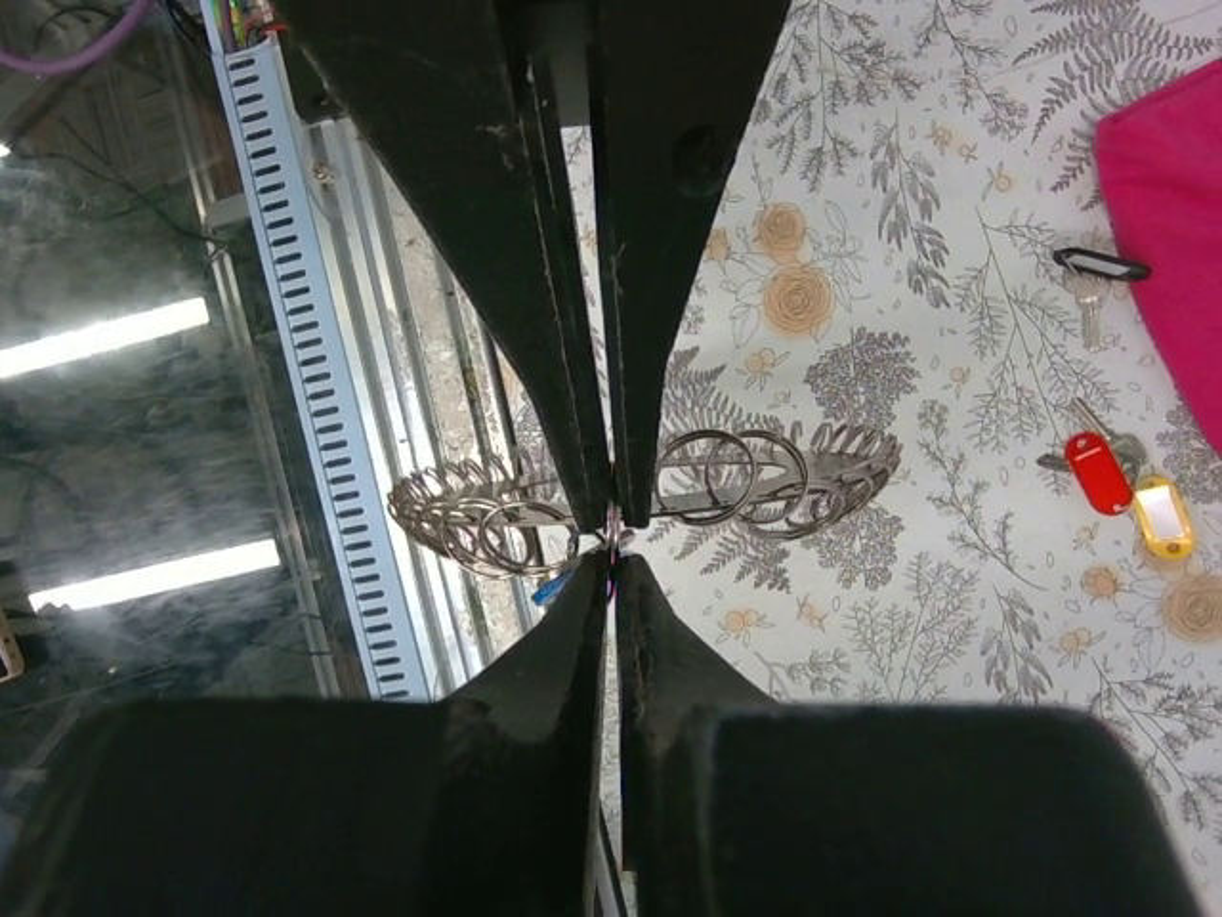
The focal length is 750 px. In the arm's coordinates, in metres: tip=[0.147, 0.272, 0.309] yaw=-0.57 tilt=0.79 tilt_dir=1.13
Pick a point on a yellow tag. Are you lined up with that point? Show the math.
Yellow tag: pixel (1159, 518)
Spot straight below the gripper: (685, 451)
Offset right in the image ≈ 0.266 m
Offset up in the image ≈ -0.035 m
Image right, in the arm's axes = (cos(yaw), sin(yaw)) = (cos(-0.57), sin(-0.57)) = (0.842, -0.540)
Image up, in the arm's axes = (-sin(yaw), cos(yaw)) = (0.540, 0.842)
Move = offset right × image right + offset up × image up = 0.266 × (0.842, -0.540) + (-0.035) × (0.540, 0.842) = (0.205, -0.173) m
New position = tip + move = (0.147, 0.272) + (0.205, -0.173) = (0.352, 0.099) m
Length of the move = √(0.205² + (-0.173)²) = 0.268 m
Lined up (within 0.02 m)? 0.268 ≥ 0.02, so no
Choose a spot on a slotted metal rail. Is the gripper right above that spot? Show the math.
Slotted metal rail: pixel (308, 344)
Spot straight below the gripper: (685, 451)
Offset right in the image ≈ -0.235 m
Offset up in the image ≈ 0.065 m
Image right, in the arm's axes = (cos(yaw), sin(yaw)) = (cos(-0.57), sin(-0.57)) = (0.842, -0.540)
Image up, in the arm's axes = (-sin(yaw), cos(yaw)) = (0.540, 0.842)
Move = offset right × image right + offset up × image up = -0.235 × (0.842, -0.540) + 0.065 × (0.540, 0.842) = (-0.163, 0.182) m
New position = tip + move = (0.147, 0.272) + (-0.163, 0.182) = (-0.016, 0.454) m
Length of the move = √((-0.163)² + 0.182²) = 0.244 m
Lined up (within 0.02 m)? 0.244 ≥ 0.02, so no
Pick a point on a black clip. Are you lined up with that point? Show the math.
Black clip: pixel (1116, 266)
Spot straight below the gripper: (685, 451)
Offset right in the image ≈ 0.228 m
Offset up in the image ≈ 0.101 m
Image right, in the arm's axes = (cos(yaw), sin(yaw)) = (cos(-0.57), sin(-0.57)) = (0.842, -0.540)
Image up, in the arm's axes = (-sin(yaw), cos(yaw)) = (0.540, 0.842)
Move = offset right × image right + offset up × image up = 0.228 × (0.842, -0.540) + 0.101 × (0.540, 0.842) = (0.247, -0.038) m
New position = tip + move = (0.147, 0.272) + (0.247, -0.038) = (0.394, 0.234) m
Length of the move = √(0.247² + (-0.038)²) = 0.250 m
Lined up (within 0.02 m)? 0.250 ≥ 0.02, so no
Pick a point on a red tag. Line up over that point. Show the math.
Red tag: pixel (1093, 472)
Spot straight below the gripper: (685, 451)
Offset right in the image ≈ 0.228 m
Offset up in the image ≈ -0.009 m
Image right, in the arm's axes = (cos(yaw), sin(yaw)) = (cos(-0.57), sin(-0.57)) = (0.842, -0.540)
Image up, in the arm's axes = (-sin(yaw), cos(yaw)) = (0.540, 0.842)
Move = offset right × image right + offset up × image up = 0.228 × (0.842, -0.540) + (-0.009) × (0.540, 0.842) = (0.187, -0.131) m
New position = tip + move = (0.147, 0.272) + (0.187, -0.131) = (0.334, 0.141) m
Length of the move = √(0.187² + (-0.131)²) = 0.228 m
Lined up to begin with (within 0.02 m)? 0.228 ≥ 0.02, so no
